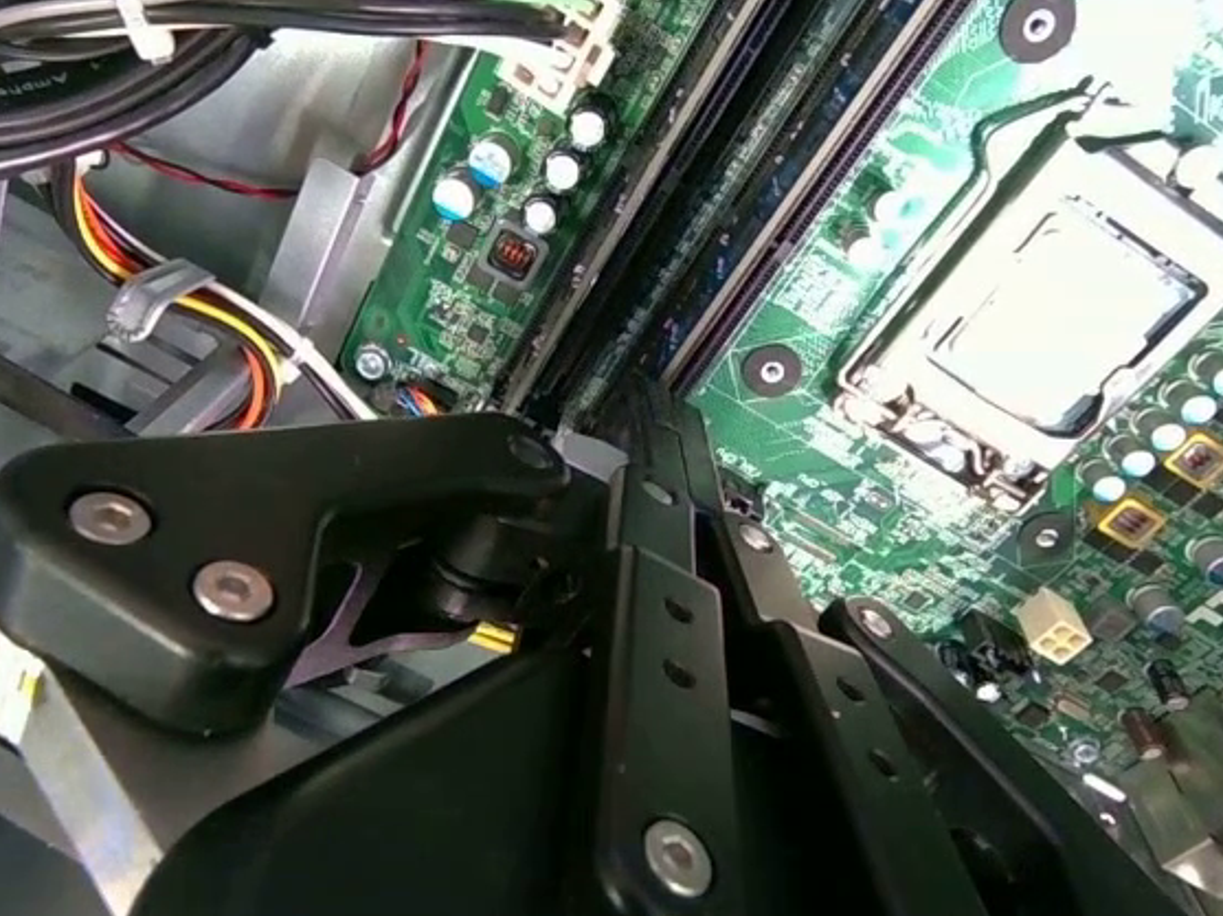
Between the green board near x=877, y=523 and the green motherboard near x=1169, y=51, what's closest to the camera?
the green motherboard

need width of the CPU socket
around 2.1 inches

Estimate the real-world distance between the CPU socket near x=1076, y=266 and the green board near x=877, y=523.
around 2.7 inches

